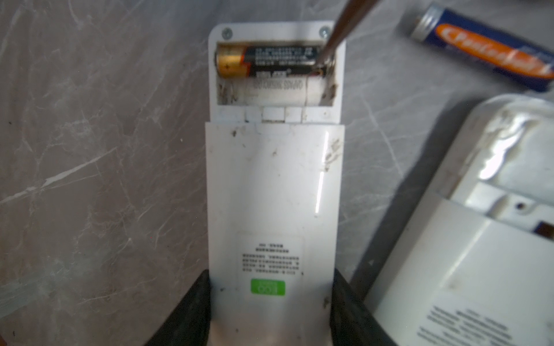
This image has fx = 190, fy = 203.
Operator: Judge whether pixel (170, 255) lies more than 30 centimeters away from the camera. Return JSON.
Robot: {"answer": false}
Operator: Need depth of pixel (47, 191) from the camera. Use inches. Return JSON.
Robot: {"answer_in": 7.7}
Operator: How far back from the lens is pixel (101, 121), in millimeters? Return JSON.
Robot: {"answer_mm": 146}
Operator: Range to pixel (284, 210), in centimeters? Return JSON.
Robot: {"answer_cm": 7.8}
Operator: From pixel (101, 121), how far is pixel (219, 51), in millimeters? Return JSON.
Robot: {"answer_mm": 129}
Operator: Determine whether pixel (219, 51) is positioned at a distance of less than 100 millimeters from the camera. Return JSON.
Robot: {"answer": true}
